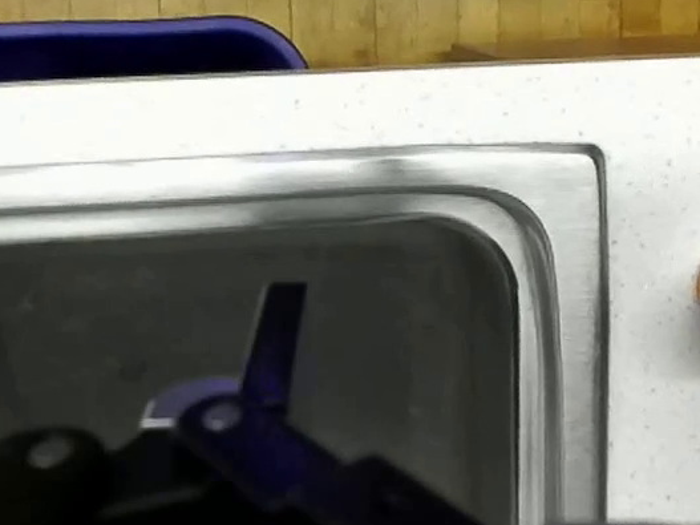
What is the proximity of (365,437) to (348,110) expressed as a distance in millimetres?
263

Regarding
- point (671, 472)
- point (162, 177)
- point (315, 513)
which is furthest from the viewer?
point (671, 472)

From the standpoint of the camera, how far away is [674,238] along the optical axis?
55.1 centimetres

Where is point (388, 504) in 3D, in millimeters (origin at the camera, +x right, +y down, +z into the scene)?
(4, 23, 94)

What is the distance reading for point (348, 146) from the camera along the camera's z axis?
0.500m

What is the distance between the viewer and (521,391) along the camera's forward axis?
0.544m

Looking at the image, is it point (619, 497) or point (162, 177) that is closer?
point (162, 177)

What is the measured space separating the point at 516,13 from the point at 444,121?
34.49 inches

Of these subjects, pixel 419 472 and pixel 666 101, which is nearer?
pixel 666 101

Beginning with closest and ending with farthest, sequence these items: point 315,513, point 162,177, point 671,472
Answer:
1. point 315,513
2. point 162,177
3. point 671,472

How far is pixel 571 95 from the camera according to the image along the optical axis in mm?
515

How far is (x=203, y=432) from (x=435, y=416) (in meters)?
0.567

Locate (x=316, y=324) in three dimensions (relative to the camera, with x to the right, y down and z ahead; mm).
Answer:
(-21, 40, 640)

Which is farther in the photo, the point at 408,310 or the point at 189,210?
the point at 408,310

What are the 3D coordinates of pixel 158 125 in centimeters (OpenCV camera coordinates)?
(-9.5, -6.9, 48.8)

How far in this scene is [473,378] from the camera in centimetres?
62.1

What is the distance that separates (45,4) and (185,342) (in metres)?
0.799

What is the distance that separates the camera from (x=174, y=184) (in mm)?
491

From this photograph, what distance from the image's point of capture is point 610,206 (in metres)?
0.541

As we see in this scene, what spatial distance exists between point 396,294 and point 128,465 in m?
0.511

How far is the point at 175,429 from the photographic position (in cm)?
11.7

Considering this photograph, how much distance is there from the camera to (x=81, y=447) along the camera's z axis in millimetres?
111

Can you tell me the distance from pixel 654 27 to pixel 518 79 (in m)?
0.923
